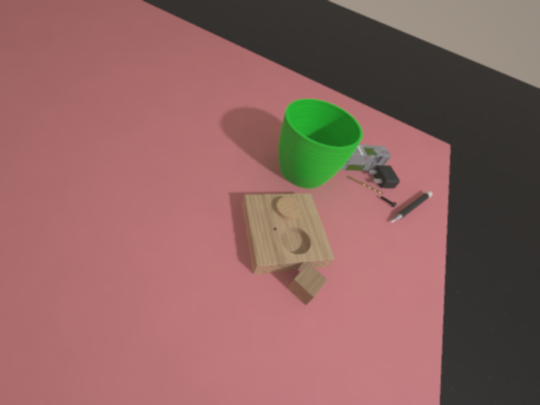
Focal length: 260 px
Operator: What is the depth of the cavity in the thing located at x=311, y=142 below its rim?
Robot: 3.8 in
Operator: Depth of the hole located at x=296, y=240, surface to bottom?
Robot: 0.4 in
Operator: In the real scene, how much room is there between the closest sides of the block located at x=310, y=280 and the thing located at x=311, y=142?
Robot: 5.5 in
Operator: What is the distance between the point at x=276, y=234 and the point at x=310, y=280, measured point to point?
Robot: 2.9 in
